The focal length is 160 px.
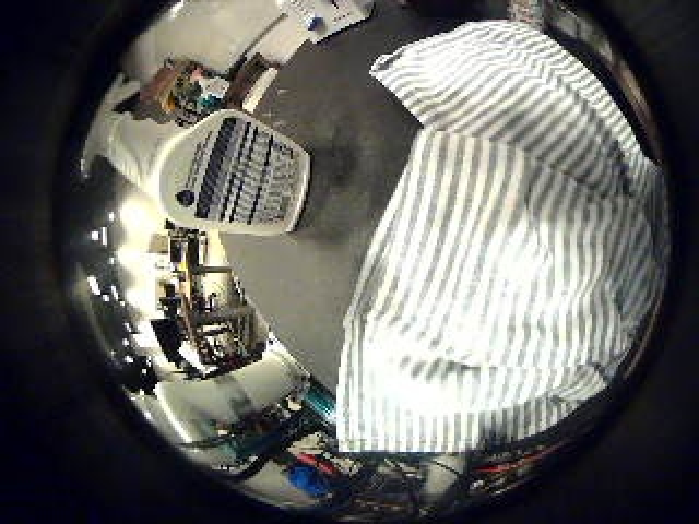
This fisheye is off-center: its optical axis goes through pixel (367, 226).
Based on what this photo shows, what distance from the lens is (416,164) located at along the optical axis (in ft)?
0.381

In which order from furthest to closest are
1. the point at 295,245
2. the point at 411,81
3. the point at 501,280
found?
the point at 295,245 > the point at 411,81 > the point at 501,280

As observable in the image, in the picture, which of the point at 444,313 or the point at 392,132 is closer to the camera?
the point at 444,313

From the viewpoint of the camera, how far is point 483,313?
77 millimetres

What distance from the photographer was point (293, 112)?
0.752 feet

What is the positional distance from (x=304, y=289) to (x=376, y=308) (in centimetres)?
9.0

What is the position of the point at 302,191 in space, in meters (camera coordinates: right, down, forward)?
(-0.076, -0.035, 0.168)

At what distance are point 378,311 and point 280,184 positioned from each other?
0.145 meters

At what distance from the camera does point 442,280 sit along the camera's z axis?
100 mm

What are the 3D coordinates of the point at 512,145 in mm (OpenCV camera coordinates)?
(103, -57, 89)

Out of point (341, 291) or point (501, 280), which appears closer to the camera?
point (501, 280)

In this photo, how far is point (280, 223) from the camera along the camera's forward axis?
15.8 centimetres

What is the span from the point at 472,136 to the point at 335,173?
0.132 m

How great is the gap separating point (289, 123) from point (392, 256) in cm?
26.6

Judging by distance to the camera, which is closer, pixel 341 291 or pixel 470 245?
pixel 470 245

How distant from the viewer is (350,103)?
17.3 centimetres

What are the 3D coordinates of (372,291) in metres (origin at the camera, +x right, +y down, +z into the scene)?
(0.000, 0.055, 0.125)

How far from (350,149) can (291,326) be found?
0.221 metres

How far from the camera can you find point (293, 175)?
157mm

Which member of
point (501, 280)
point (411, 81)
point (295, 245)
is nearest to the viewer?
point (501, 280)

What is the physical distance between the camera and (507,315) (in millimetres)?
68

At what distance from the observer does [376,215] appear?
5.48 inches

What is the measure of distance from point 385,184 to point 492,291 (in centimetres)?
11.2
